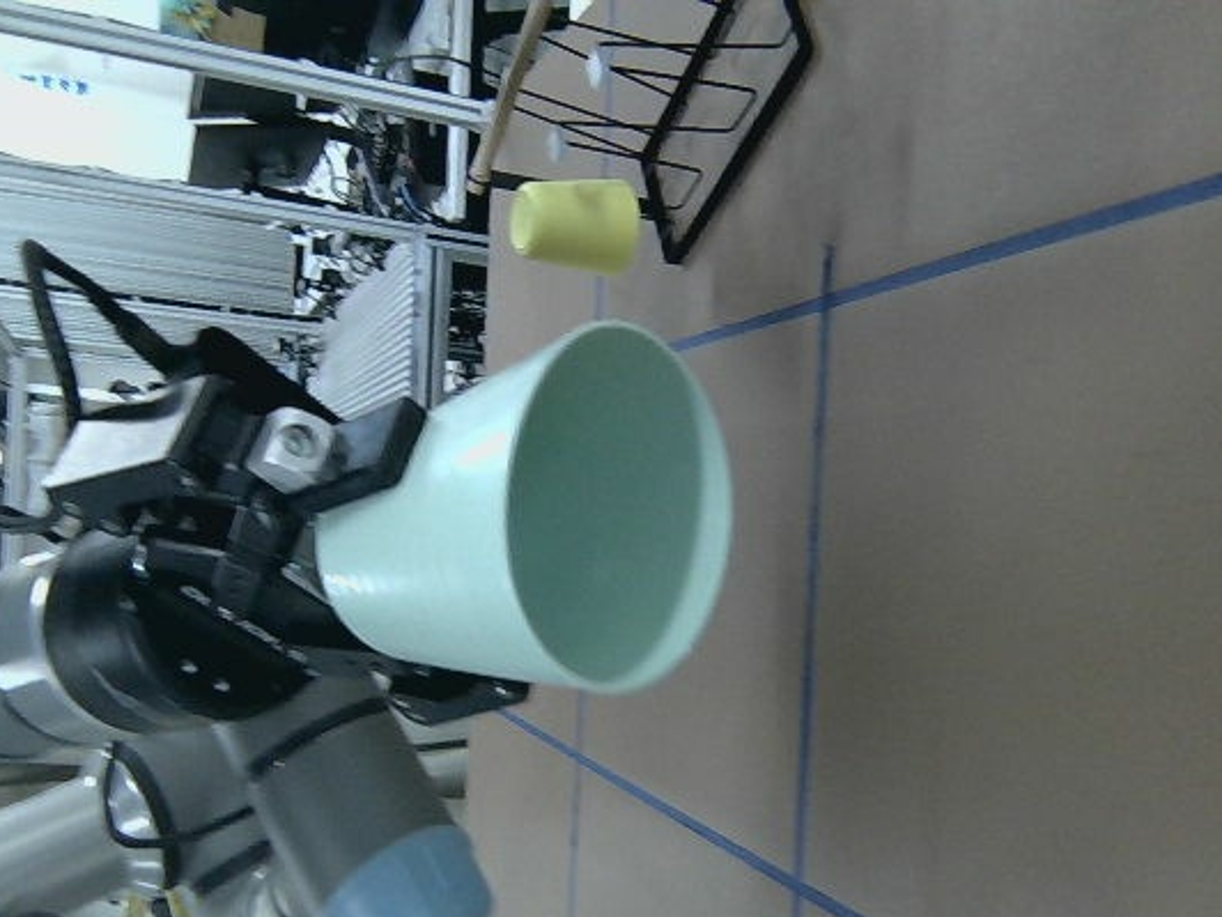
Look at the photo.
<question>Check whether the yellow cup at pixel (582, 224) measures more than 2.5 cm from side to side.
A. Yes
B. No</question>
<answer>A</answer>
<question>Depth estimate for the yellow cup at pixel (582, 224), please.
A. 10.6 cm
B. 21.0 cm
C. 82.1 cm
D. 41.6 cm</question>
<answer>C</answer>
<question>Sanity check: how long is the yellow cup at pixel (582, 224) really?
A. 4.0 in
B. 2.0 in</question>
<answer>A</answer>
